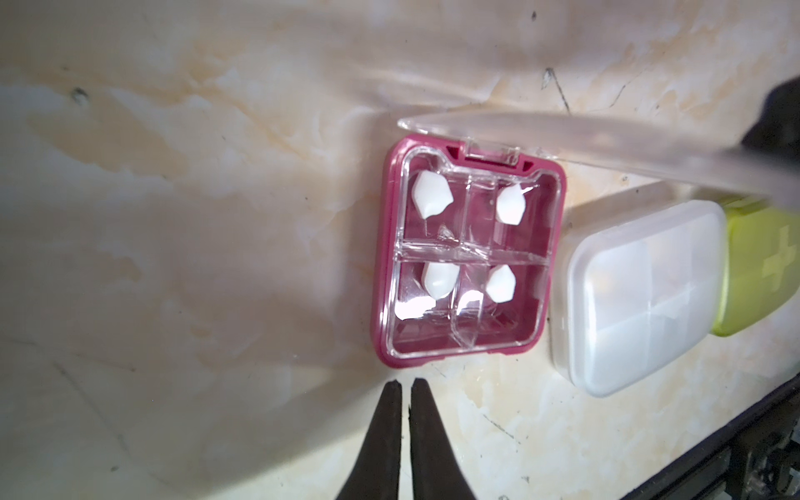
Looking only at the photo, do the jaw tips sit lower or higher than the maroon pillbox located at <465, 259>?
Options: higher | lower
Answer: lower
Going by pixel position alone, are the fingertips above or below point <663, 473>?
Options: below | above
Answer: above
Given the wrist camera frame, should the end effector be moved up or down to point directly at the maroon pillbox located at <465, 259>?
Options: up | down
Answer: up
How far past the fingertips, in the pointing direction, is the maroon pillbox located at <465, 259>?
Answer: 2.1 centimeters
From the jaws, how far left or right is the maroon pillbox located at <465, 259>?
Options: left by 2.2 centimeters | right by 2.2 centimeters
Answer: right by 2.2 centimeters
